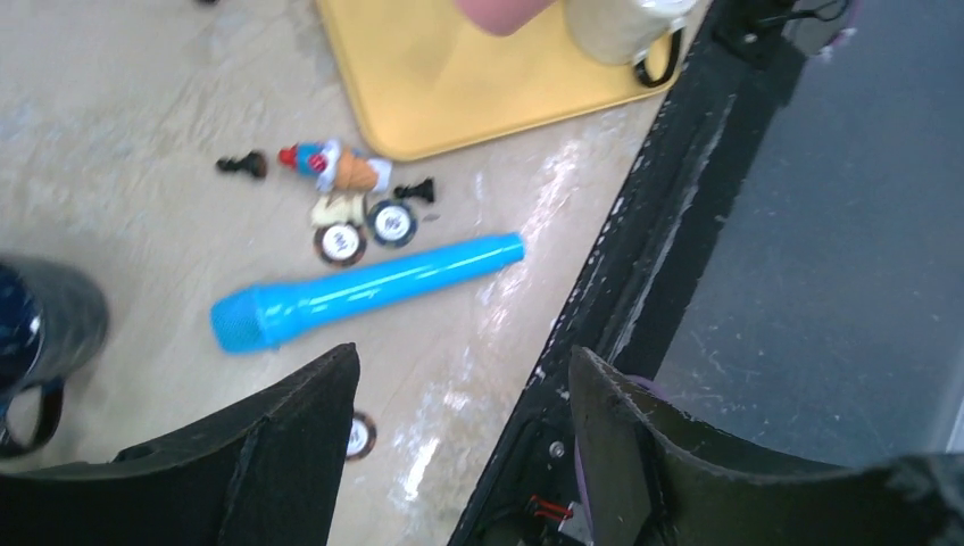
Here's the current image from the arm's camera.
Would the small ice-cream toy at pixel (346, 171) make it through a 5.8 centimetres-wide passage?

Yes.

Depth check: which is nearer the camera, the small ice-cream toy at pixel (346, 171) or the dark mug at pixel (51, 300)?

The dark mug.

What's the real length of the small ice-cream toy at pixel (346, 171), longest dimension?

Approx. 7.3 centimetres.

